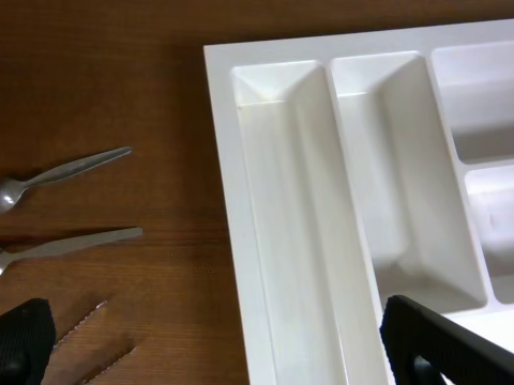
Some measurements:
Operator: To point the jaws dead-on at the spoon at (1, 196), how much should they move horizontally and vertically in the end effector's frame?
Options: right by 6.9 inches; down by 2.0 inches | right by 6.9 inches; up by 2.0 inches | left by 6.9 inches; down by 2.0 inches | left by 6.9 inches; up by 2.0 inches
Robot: left by 6.9 inches; down by 2.0 inches
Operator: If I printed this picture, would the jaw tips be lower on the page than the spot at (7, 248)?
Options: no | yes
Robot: yes
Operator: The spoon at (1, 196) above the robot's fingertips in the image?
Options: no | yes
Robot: yes
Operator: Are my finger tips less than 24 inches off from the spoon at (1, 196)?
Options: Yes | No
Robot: Yes
